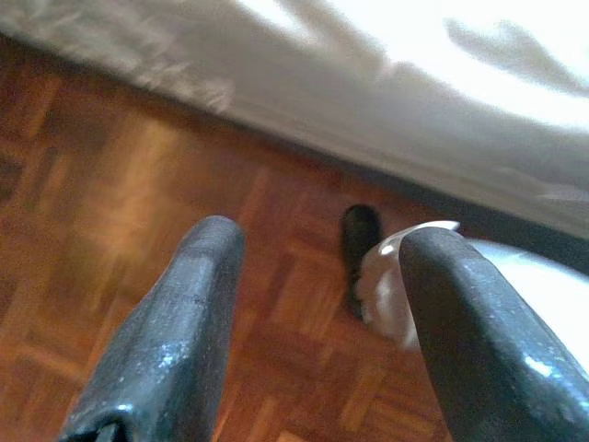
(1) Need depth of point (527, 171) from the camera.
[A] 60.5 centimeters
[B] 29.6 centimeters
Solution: [B] 29.6 centimeters
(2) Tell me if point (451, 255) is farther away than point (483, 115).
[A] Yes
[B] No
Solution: [B] No
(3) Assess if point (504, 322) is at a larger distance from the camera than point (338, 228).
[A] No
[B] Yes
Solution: [A] No
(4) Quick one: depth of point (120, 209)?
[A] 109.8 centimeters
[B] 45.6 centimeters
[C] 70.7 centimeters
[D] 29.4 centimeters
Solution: [C] 70.7 centimeters
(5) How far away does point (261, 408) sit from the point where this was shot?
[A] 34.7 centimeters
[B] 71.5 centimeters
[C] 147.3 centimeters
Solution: [B] 71.5 centimeters
